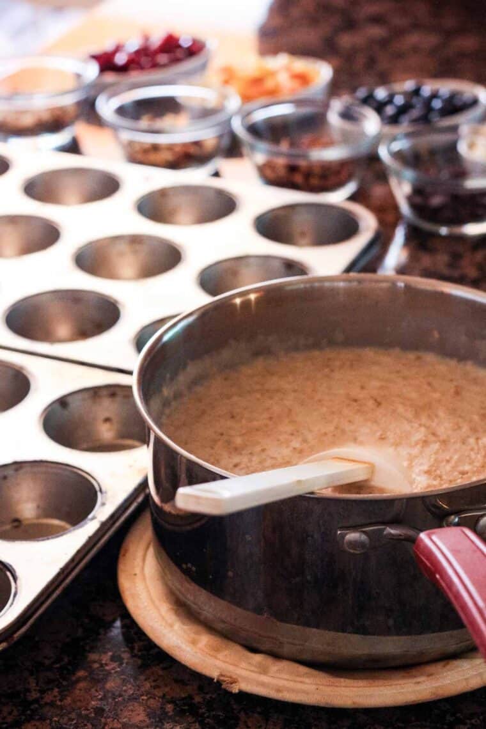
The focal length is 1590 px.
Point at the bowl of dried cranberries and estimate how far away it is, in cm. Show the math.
Location: (151, 59)
Edge pixels: (99, 66), (211, 50)
Apparent size = √((211 − 99)² + (66 − 50)²) = 113 px
Actual size ≈ 9.8 cm
Depth = focal length × actual size ÷ apparent size = 1590 × 9.8 ÷ 113 = 137.9 cm
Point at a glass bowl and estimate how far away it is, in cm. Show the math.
Location: (309, 144)
Edge pixels: (235, 133), (374, 149)
Apparent size = √((374 − 235)² + (149 − 133)²) = 140 px
Actual size ≈ 10.9 cm
Depth = focal length × actual size ÷ apparent size = 1590 × 10.9 ÷ 140 = 123.8 cm
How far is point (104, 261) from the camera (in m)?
1.116
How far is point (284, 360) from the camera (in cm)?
94.3
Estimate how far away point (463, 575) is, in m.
0.735
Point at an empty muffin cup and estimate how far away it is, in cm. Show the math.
Location: (62, 315)
Edge pixels: (6, 319), (118, 312)
Apparent size = √((118 − 6)² + (319 − 312)²) = 112 px
Actual size ≈ 7.5 cm
Depth = focal length × actual size ÷ apparent size = 1590 × 7.5 ÷ 112 = 106.5 cm
